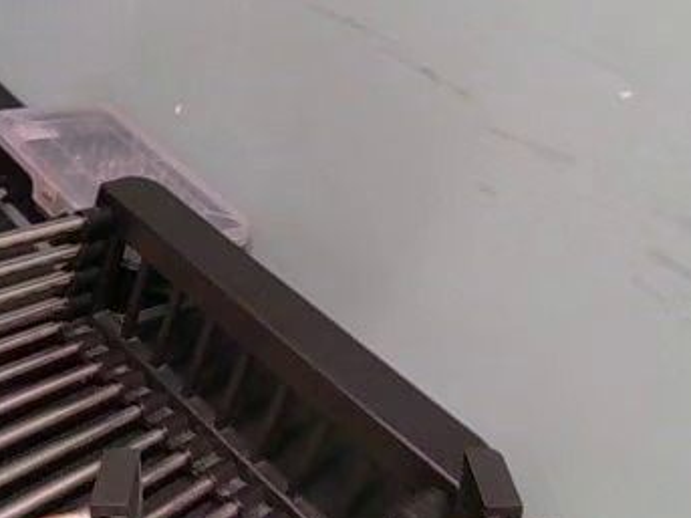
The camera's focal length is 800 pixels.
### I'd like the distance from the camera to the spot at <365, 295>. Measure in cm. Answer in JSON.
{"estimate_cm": 42.9}

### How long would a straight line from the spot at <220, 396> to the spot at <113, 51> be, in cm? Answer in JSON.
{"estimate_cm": 28.1}

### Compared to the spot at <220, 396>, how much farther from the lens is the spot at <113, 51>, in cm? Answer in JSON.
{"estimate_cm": 16.4}

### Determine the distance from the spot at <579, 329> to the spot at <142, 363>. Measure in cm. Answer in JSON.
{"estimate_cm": 20.1}

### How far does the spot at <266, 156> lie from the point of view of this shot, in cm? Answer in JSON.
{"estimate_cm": 45.5}

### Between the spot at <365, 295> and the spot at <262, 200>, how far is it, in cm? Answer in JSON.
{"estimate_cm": 8.7}

